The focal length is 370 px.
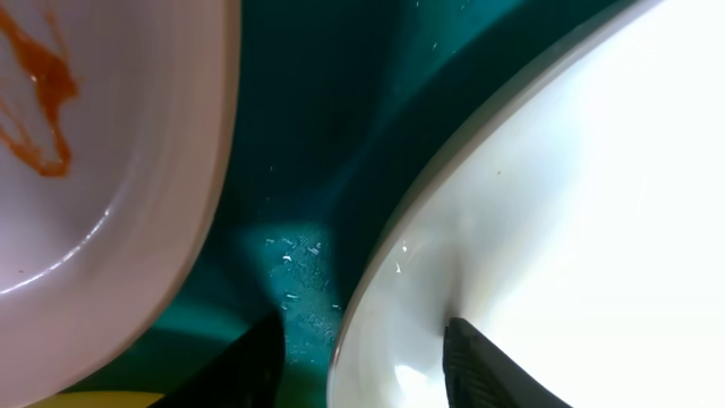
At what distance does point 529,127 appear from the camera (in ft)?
0.255

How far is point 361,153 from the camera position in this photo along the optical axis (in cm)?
7.4

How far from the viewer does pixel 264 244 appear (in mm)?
84

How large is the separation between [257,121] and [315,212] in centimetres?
2.3

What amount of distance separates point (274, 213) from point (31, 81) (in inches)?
1.77

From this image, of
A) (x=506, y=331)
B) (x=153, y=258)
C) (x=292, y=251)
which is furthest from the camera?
(x=506, y=331)

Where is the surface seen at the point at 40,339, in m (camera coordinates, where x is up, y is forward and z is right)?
(-0.027, 0.073, -0.065)

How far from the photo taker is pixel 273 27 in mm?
61

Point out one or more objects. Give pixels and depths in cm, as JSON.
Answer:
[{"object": "smeared plate", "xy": [103, 170], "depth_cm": 6.5}]

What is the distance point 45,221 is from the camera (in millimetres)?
70

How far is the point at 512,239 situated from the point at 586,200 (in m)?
0.020

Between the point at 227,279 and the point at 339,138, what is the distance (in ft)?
0.149

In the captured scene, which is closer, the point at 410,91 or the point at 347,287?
the point at 410,91

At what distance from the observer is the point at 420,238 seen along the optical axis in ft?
0.286

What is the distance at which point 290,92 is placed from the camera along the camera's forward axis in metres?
0.067

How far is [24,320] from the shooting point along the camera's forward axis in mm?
76

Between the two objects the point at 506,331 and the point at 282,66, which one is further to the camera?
the point at 506,331

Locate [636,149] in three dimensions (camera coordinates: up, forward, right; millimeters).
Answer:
(13, 84, 62)
